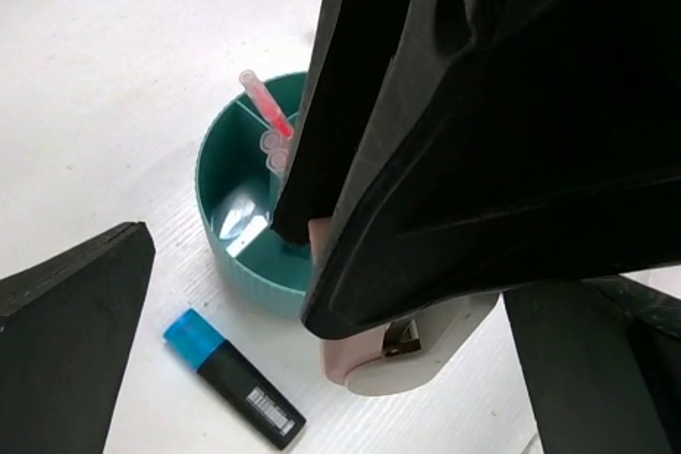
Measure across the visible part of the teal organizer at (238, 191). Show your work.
Actual size ≈ 13.0 cm
Edge pixels: (215, 117), (283, 316)
Size in the image = √((283 − 215)² + (316 − 117)²) = 210 px
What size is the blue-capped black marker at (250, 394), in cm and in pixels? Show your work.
Actual size ≈ 10.4 cm
Edge pixels: (176, 321), (294, 438)
Size in the image = √((294 − 176)² + (438 − 321)²) = 166 px
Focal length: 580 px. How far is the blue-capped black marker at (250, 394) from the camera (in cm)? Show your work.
Depth = focal length × actual size / size in the image = 580 × 10.4 / 166 = 36.3 cm
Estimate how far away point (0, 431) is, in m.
0.086
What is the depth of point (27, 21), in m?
0.478
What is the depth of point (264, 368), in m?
0.375
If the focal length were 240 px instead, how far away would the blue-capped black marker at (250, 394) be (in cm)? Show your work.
Depth = focal length × actual size / size in the image = 240 × 10.4 / 166 = 15.0 cm
